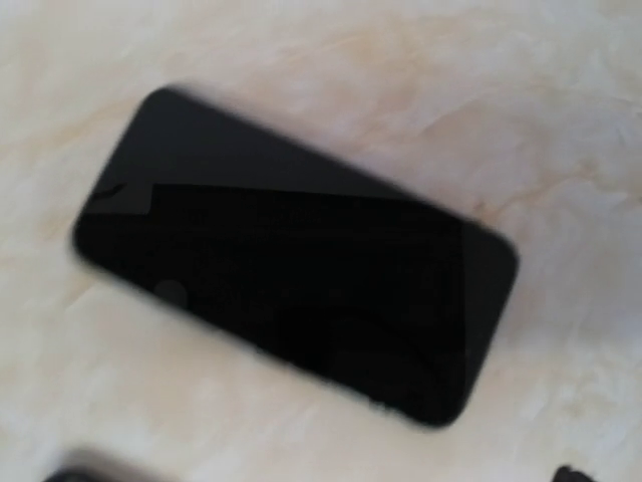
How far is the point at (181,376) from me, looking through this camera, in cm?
16.6
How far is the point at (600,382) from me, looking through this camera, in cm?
17.1
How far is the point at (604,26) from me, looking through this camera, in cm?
19.6
